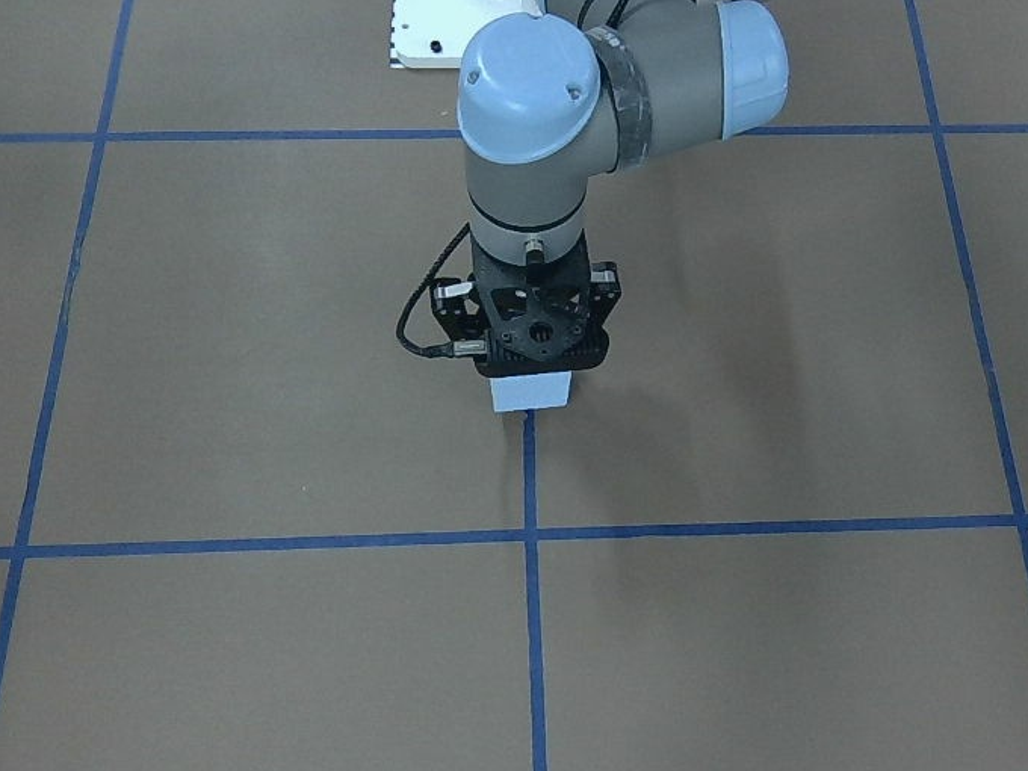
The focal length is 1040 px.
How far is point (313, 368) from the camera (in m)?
0.883
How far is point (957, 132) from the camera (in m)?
1.020
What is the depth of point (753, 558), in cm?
83.5
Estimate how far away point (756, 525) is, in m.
0.847
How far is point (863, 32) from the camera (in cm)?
106.8
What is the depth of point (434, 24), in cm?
102.7
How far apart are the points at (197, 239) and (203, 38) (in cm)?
23.2
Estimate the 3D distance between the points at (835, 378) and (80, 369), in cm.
64.1
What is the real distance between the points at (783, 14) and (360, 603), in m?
0.724
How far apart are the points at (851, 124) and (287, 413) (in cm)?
59.9
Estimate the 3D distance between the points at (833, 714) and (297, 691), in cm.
40.2
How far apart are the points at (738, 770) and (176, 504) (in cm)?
48.3
